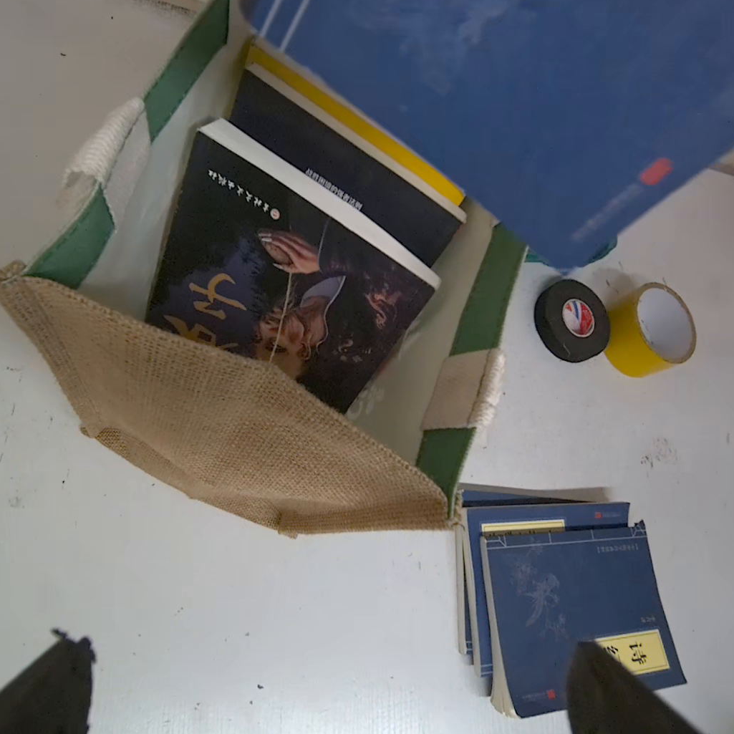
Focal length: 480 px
Prompt: Suppose both were swapped for identical balls at the same spots. Which ball would appear larger, the dark blue book at pixel 571,588 or the outermost navy book at pixel 285,281?
Response: the outermost navy book

Prompt: Would shifting the dark blue book at pixel 571,588 a little to the left in the picture bring it closer to the outermost navy book at pixel 285,281 there?
Response: yes

Prompt: To centre the canvas bag at pixel 199,412 in a zoomed-in view, which direction should the image itself be dragged, right or left?
Response: right

Prompt: Suppose a light puff of air blows the dark blue book at pixel 571,588 slightly toward the camera's left. Do the dark blue book at pixel 571,588 and the outermost navy book at pixel 285,281 end up closer together or further apart?
Response: closer together

